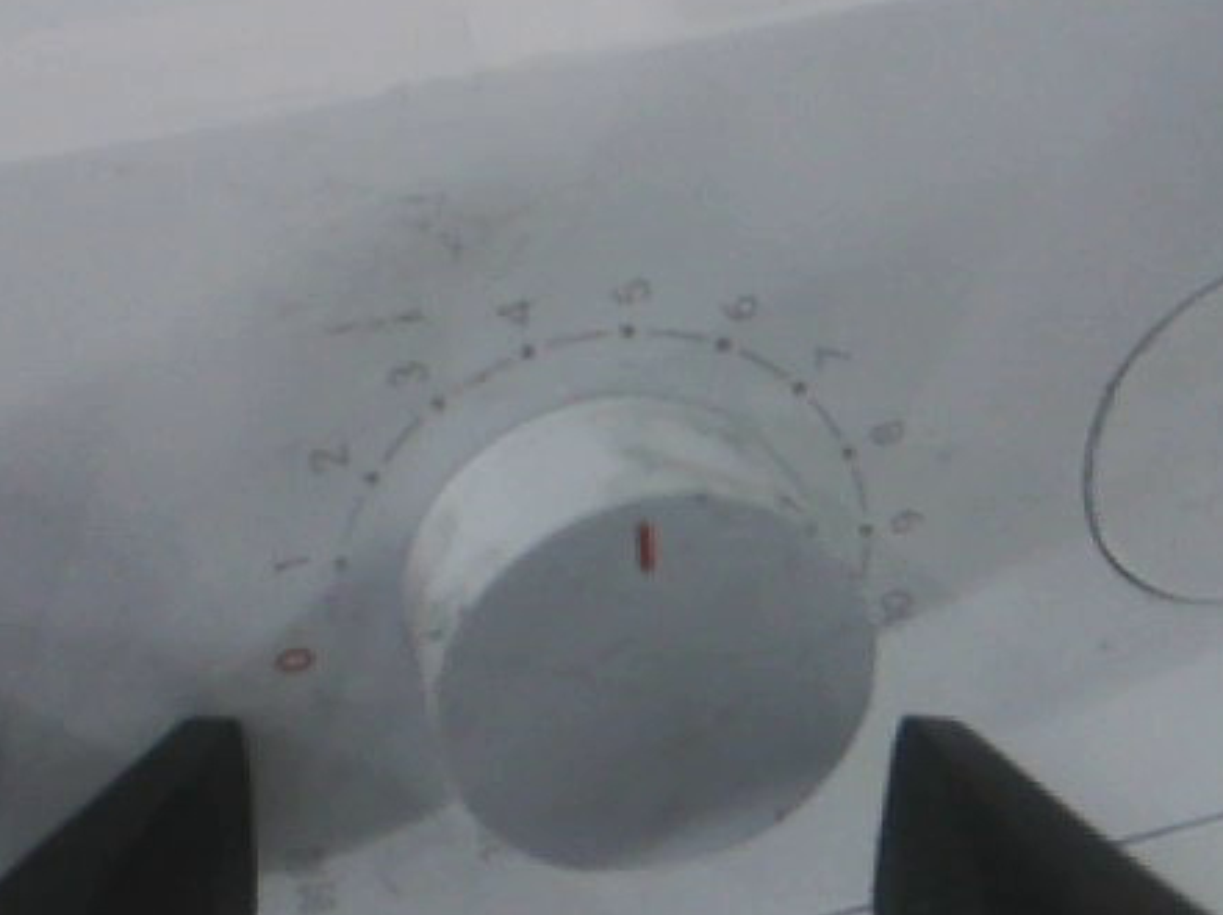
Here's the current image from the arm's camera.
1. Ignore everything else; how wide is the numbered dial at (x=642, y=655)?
Around 3.5 cm
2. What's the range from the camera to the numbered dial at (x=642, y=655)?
Around 10.7 cm
